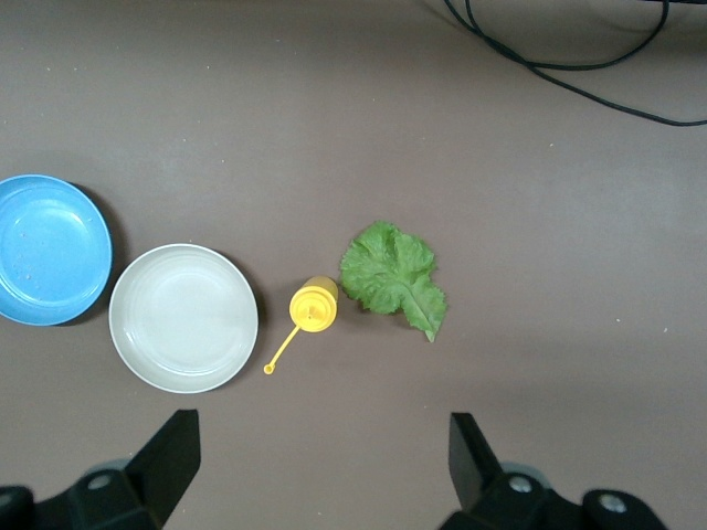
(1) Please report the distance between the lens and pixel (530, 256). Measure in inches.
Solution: 22.3 in.
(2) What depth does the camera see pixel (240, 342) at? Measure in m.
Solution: 0.570 m.
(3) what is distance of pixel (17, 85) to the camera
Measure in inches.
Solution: 22.3 in.
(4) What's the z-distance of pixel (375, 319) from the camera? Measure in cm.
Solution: 57.8 cm.
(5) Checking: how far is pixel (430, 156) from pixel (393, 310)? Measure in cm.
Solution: 20.8 cm.
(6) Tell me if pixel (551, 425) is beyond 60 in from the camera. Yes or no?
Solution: No.
